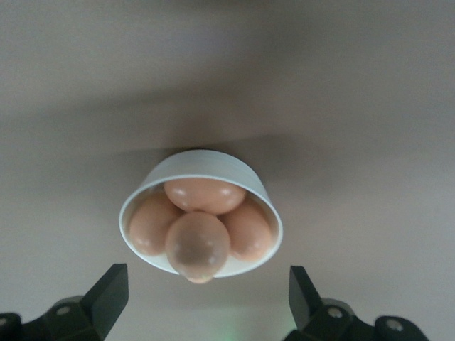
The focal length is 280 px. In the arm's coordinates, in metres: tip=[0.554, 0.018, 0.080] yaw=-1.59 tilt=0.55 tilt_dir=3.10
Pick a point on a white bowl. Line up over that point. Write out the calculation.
White bowl: pixel (200, 163)
Where the gripper would land: (212, 253)
Error right in the image ≈ -0.008 m
Error up in the image ≈ 0.040 m
Image right, in the arm's axes = (cos(yaw), sin(yaw)) = (cos(-1.59), sin(-1.59)) = (-0.019, -1.000)
Image up, in the arm's axes = (-sin(yaw), cos(yaw)) = (1.000, -0.019)
Move = error right · image right + error up · image up = -0.008 · (-0.019, -1.000) + 0.040 · (1.000, -0.019) = (0.040, 0.007) m
Goal = tip + move = (0.554, 0.018) + (0.040, 0.007) = (0.594, 0.025) m
Length of the move = √(0.040² + 0.007²) = 0.041 m
Lined up to begin with (within 0.02 m)? 0.041 ≥ 0.02, so no
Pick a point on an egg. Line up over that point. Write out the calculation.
Egg: pixel (210, 195)
Where the gripper would land: (212, 253)
Error right in the image ≈ -0.001 m
Error up in the image ≈ 0.023 m
Image right, in the arm's axes = (cos(yaw), sin(yaw)) = (cos(-1.59), sin(-1.59)) = (-0.019, -1.000)
Image up, in the arm's axes = (-sin(yaw), cos(yaw)) = (1.000, -0.019)
Move = error right · image right + error up · image up = -0.001 · (-0.019, -1.000) + 0.023 · (1.000, -0.019) = (0.023, 0.001) m
Goal = tip + move = (0.554, 0.018) + (0.023, 0.001) = (0.577, 0.019) m
Length of the move = √(0.023² + 0.001²) = 0.023 m
Lined up to begin with (within 0.02 m)? 0.023 ≥ 0.02, so no
